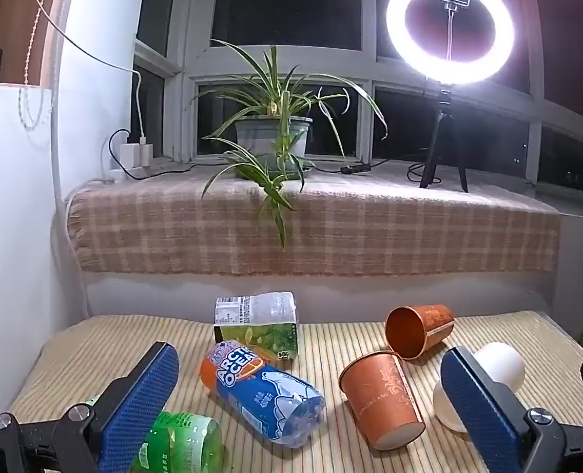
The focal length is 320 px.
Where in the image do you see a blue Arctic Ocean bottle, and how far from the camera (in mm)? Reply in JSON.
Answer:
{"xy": [265, 394], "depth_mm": 242}

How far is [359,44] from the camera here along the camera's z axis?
41.11 inches

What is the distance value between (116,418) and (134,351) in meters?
0.365

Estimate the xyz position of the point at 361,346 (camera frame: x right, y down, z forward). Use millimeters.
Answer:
(93, 148, 401)

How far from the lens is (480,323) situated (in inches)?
17.53

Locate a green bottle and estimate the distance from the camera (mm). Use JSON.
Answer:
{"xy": [182, 445], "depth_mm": 184}

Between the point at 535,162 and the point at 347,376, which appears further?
the point at 535,162

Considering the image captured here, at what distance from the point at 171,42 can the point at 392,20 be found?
838mm

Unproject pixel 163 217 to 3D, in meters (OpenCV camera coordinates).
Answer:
(-0.192, -0.031, 0.448)

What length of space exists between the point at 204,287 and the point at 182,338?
0.324 feet

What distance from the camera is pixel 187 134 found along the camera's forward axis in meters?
1.085

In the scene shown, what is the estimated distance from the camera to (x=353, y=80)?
1079 mm

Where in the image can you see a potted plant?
[275,138]

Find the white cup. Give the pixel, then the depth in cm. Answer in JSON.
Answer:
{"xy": [501, 369], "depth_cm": 24.4}

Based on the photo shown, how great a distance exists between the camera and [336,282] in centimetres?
49.1

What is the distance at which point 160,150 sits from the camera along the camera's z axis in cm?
107.3

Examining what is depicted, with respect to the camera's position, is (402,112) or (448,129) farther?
(402,112)

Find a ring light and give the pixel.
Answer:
[449,25]

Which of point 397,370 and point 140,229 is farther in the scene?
point 140,229

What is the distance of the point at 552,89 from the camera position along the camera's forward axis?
1.063 meters

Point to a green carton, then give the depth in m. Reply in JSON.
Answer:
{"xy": [256, 325], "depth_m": 0.338}

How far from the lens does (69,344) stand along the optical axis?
36.1 centimetres

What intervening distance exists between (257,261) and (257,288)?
4.5cm
